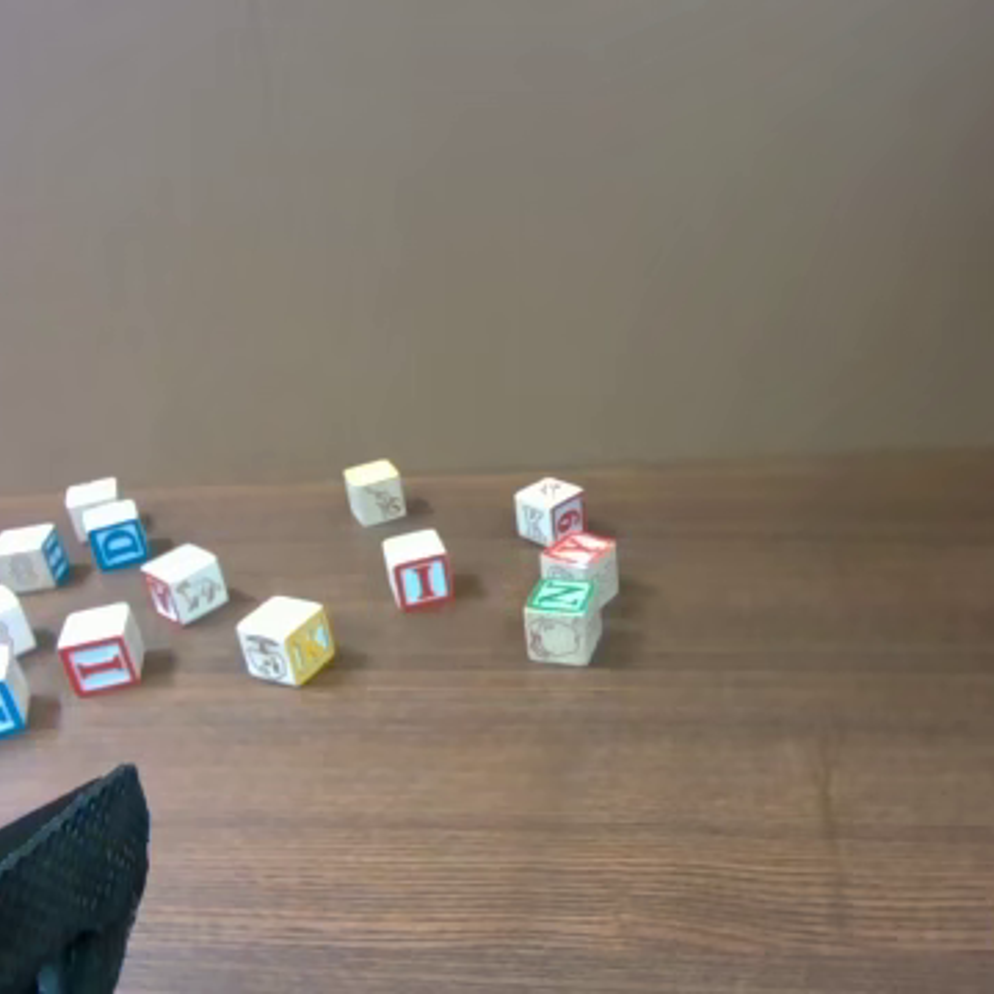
Input: How far is the cat cube seen at (186, 583) beyond where the jaws currently end, along the gripper axis?
Output: 34.1cm.
Input: Does the end effector need a leftward or rightward shift to align with the red-faced cube seen at (418, 570)?
Output: Left.
Input: Still short of the bird cube seen at (285, 630) after the jaws advance 15cm straight ahead?
Output: Yes.
